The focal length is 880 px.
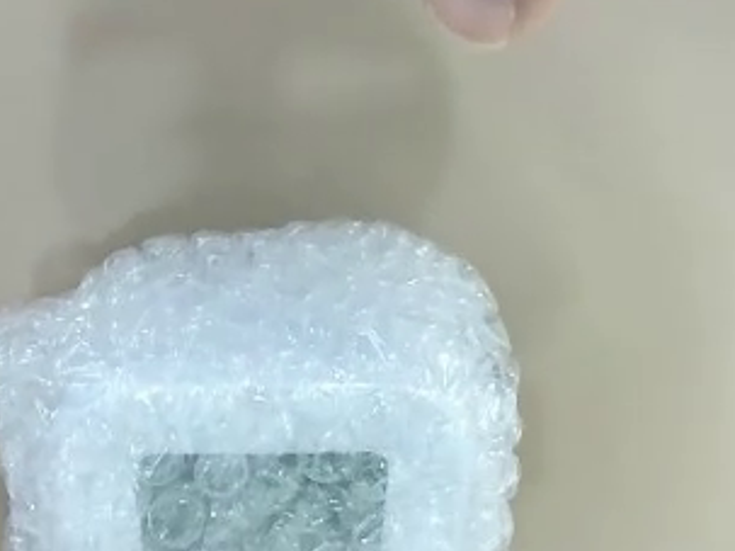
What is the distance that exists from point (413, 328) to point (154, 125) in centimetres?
8.5

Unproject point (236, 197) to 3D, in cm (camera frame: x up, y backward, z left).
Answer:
(1.8, -19.6, 2.9)

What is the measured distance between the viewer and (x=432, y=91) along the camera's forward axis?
20.3 centimetres

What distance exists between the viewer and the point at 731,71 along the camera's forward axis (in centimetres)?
22.2

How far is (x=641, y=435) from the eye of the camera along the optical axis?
0.23 m

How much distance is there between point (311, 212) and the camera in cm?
20.0

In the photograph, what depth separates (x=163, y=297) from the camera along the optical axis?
139 mm

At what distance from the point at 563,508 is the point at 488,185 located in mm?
89

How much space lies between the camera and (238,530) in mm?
138

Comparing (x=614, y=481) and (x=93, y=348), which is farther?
(x=614, y=481)

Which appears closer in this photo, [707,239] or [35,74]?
[35,74]

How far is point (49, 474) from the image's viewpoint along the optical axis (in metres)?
0.13

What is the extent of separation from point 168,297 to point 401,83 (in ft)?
0.29

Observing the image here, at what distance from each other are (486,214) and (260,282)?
0.08m

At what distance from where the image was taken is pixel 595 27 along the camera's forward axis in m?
0.21

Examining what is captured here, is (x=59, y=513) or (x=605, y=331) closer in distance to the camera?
(x=59, y=513)

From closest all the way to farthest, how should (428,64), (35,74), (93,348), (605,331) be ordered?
(93,348) → (35,74) → (428,64) → (605,331)

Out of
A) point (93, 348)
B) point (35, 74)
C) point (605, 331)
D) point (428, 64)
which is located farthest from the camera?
point (605, 331)

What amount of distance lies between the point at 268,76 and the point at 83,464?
0.10 metres

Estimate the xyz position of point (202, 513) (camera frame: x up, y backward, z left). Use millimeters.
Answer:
(-38, -136, 26)

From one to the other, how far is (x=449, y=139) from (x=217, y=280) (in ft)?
0.28

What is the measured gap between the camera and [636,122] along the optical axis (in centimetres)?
21.7

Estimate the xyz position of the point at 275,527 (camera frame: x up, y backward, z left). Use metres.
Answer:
(-0.041, -0.139, 0.015)
